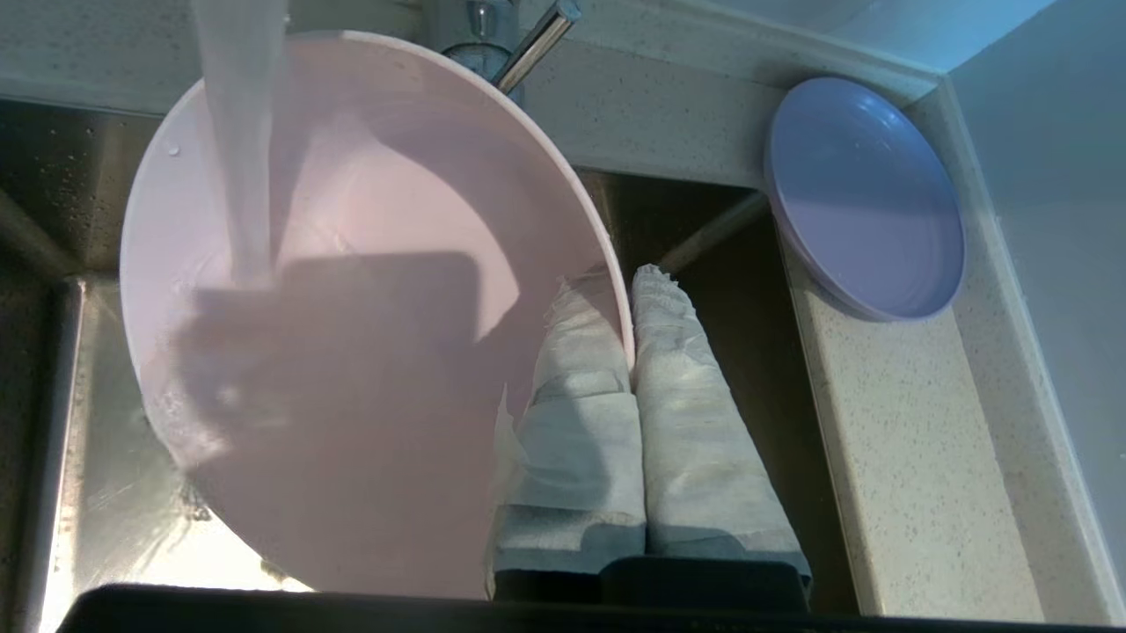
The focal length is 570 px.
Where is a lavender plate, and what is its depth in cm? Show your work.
Pixel: (866, 193)
Opposite edges: (789, 92), (940, 312)
Apparent size = √((940 - 789)² + (312 - 92)²) = 267 px
Actual size ≈ 20.6 cm
Depth = focal length × actual size / apparent size = 570 × 20.6 / 267 = 44.0 cm
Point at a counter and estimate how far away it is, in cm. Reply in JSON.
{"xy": [906, 422], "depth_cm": 42.5}
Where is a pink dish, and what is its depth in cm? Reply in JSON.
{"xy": [353, 352], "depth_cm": 15.8}
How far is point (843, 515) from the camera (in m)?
0.39
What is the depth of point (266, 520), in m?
0.14
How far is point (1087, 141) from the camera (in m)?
0.41
